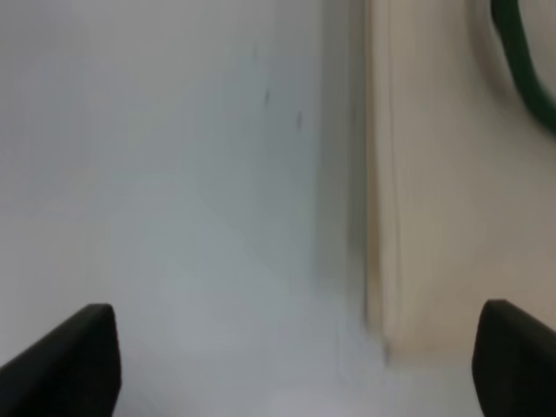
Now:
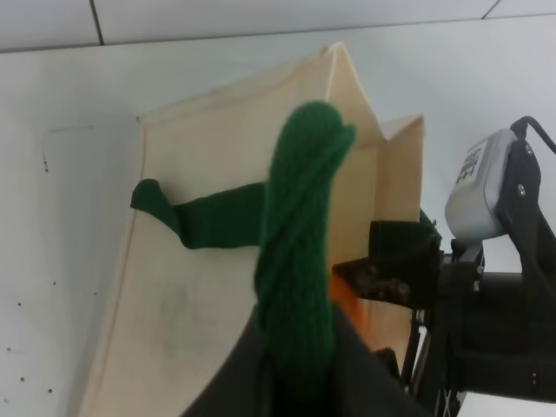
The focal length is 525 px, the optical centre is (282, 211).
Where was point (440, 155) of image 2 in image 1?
out of view
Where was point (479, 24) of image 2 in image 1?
out of view
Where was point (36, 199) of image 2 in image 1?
out of view
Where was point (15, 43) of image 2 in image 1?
out of view
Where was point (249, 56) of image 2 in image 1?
out of view
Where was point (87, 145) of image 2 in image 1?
out of view
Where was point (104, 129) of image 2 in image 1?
out of view
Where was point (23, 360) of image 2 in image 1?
[270, 60]
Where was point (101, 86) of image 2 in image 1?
out of view
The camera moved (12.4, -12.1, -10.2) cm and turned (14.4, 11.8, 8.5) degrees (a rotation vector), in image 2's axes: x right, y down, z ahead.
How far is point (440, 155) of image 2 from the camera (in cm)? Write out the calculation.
In image 1: out of view, so can't triangulate
Depth ≈ 53.1 cm
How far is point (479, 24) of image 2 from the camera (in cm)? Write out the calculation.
In image 1: out of view, so can't triangulate
Depth ≈ 57.0 cm
